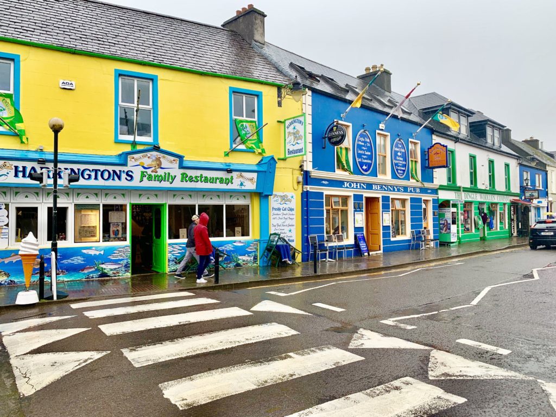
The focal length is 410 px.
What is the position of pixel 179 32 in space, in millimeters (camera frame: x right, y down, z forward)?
(-3624, -6515, 15156)

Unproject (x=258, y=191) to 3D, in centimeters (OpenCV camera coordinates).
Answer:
(-70, -60, 1441)

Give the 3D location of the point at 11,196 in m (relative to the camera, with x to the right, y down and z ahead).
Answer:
(-6.95, -0.30, 10.67)

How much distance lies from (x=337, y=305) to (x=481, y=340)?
9.61 ft

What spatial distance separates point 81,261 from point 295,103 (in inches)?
369

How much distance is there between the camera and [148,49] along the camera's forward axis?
13211 millimetres

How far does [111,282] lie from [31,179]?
3.32 meters

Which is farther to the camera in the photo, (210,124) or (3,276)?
(210,124)

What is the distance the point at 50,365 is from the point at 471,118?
32060 millimetres

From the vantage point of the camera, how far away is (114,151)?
11969 millimetres

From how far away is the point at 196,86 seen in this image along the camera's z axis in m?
13.5

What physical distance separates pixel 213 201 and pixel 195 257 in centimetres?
235

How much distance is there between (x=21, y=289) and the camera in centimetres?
990

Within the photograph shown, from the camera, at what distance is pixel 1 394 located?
4090 mm

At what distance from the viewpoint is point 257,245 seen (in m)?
14.6

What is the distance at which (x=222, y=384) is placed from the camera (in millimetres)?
4297

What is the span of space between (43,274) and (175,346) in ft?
15.9

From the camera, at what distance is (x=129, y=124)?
1240 centimetres

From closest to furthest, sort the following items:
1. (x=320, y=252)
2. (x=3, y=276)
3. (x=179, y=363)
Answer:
(x=179, y=363) < (x=3, y=276) < (x=320, y=252)

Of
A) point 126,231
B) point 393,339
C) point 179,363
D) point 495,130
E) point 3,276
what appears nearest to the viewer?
point 179,363

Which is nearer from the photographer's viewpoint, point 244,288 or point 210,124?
point 244,288

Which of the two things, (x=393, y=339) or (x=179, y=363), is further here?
(x=393, y=339)

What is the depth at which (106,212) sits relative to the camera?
11984mm
